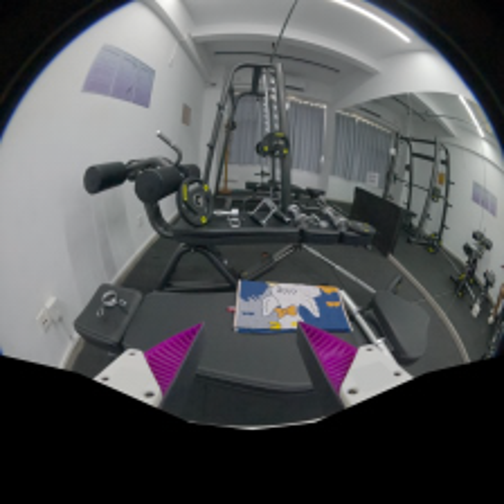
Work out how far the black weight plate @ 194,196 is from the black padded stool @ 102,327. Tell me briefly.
The distance from the black weight plate @ 194,196 to the black padded stool @ 102,327 is 74.5 cm.
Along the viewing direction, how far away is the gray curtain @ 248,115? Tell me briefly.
The estimated depth of the gray curtain @ 248,115 from the camera is 391.8 cm.
